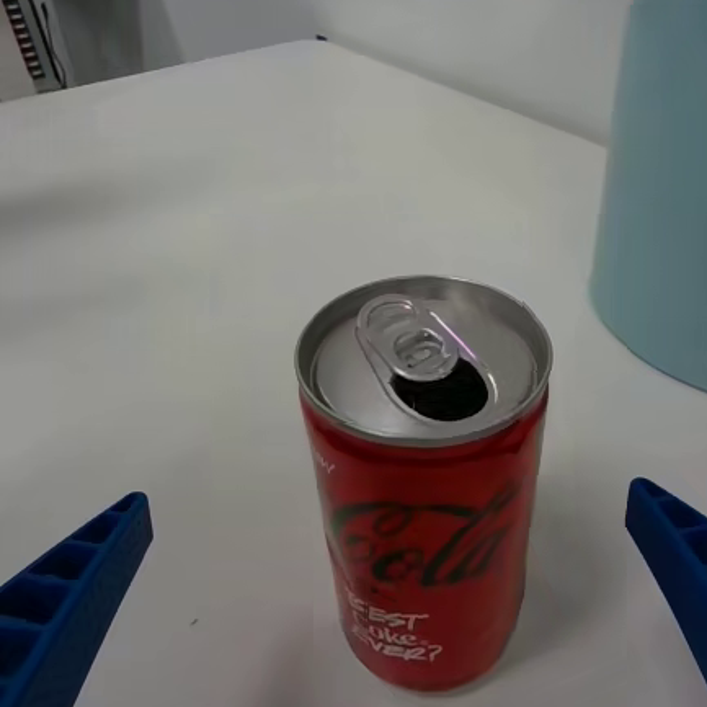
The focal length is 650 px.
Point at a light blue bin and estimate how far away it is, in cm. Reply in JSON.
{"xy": [702, 90], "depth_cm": 20.9}
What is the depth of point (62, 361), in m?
0.30
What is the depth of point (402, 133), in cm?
51.1
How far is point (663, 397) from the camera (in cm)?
26.2
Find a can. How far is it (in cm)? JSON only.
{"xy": [425, 482], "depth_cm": 11.9}
